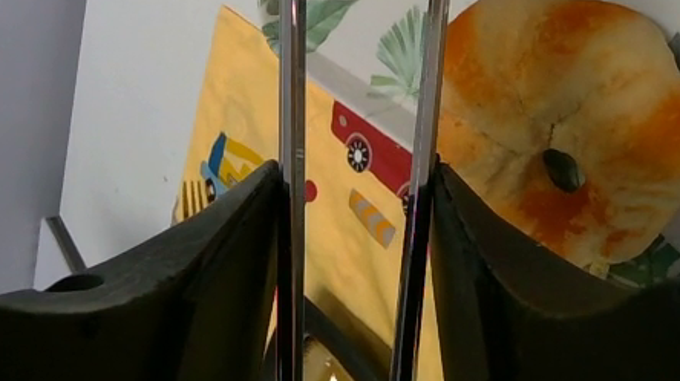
What lateral correction lines the TCP up with the round bun at column 576, row 123? [inches] Tell me briefly. Answer "missing" if you can't see it.
From here, 2.8 inches to the right.
